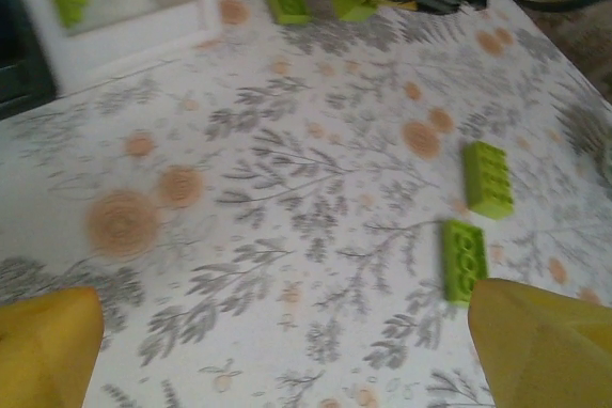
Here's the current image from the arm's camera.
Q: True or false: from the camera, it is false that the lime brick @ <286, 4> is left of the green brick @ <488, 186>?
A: false
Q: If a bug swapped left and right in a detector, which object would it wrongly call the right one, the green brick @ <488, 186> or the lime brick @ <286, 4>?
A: the lime brick
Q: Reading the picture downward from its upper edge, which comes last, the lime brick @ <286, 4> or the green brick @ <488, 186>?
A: the green brick
